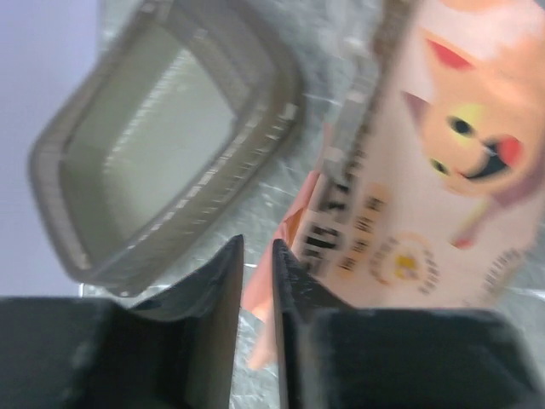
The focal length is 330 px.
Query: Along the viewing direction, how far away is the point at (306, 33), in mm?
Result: The camera is 362 mm from the point at (306, 33).
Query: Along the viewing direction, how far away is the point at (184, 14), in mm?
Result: The camera is 350 mm from the point at (184, 14).
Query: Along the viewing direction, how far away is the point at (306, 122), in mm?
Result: The camera is 356 mm from the point at (306, 122).
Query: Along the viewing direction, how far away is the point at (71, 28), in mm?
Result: The camera is 556 mm from the point at (71, 28).
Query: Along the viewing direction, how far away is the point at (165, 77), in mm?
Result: The camera is 462 mm from the point at (165, 77).
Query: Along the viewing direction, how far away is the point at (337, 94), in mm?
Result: The camera is 339 mm from the point at (337, 94).
